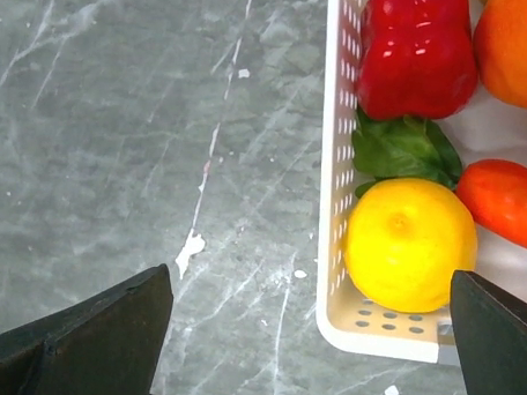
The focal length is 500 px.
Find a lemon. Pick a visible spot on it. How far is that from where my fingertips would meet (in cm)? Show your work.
Where the fingertips would meet: at (310, 279), depth ≈ 14.9 cm
Lemon: at (408, 244), depth ≈ 25.7 cm
Ahead = object depth - fingertip depth = 25.7 - 14.9 = 10.8 cm
Right of the fingertips ≈ 4.6 cm
Down from the fingertips ≈ -0.4 cm
Total distance = sqrt(ahead^2 + right^2 + down^2) = sqrt(10.8^2 + 4.6^2 + (-0.4)^2) = 11.7 cm
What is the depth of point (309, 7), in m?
0.324
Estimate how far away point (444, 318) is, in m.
0.289
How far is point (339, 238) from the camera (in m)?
0.282
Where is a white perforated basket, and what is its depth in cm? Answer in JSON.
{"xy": [335, 172], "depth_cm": 26.4}
